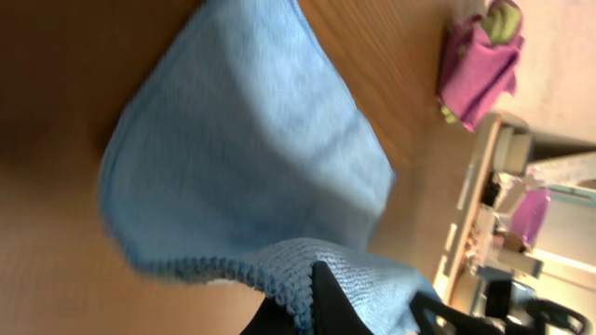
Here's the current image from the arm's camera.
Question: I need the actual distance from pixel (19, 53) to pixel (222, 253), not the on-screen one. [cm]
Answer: 13.0

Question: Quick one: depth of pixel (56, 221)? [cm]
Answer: 11.3

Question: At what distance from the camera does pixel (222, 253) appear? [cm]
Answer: 18.1

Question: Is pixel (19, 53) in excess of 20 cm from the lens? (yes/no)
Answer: no

